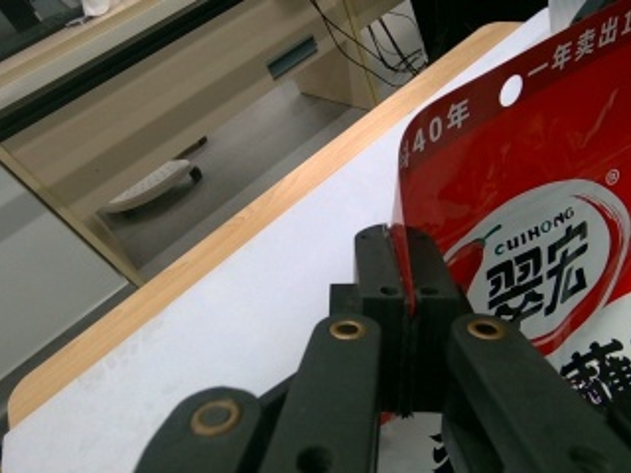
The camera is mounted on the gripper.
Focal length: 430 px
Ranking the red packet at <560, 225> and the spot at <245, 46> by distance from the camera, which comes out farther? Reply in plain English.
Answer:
The spot at <245, 46>, by depth.
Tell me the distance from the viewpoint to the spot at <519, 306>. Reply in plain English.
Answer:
It's roughly 128 millimetres from the lens.
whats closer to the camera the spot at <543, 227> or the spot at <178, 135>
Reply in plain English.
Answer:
The spot at <543, 227> is in front.
